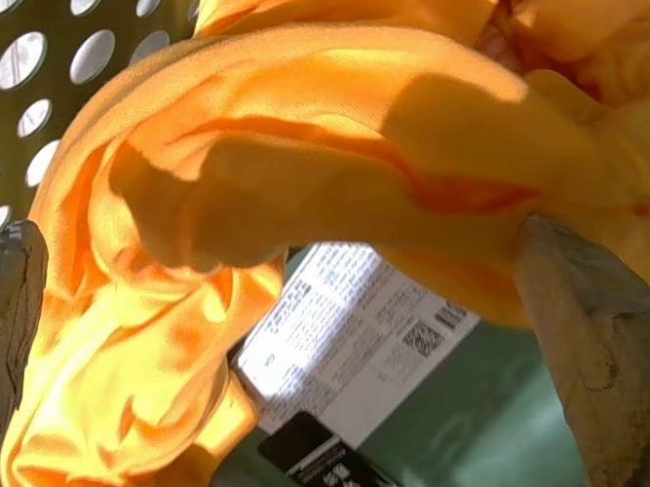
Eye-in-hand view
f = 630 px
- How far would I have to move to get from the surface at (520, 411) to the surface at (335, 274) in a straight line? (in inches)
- 3.9 inches or so.
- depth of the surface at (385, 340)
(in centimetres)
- Looks like 27.4 centimetres.
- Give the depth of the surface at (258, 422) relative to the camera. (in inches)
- It's roughly 11.9 inches from the lens.
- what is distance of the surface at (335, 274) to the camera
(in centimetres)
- 26.0 centimetres, roughly.
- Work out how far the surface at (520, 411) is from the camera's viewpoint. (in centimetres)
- That's 27.9 centimetres.
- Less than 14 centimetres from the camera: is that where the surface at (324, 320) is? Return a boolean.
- false
